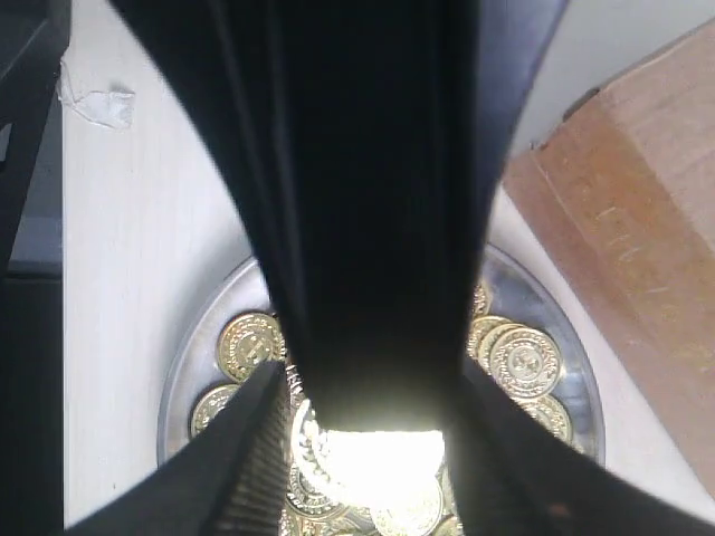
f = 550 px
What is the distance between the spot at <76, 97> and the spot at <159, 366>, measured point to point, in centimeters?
14.6 centimeters
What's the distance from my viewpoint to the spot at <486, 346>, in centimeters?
27.1 centimeters
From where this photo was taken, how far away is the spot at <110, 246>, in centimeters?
27.4 centimeters
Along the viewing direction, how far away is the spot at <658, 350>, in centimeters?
23.4 centimeters
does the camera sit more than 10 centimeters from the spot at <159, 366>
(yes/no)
Yes
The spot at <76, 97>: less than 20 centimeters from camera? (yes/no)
No
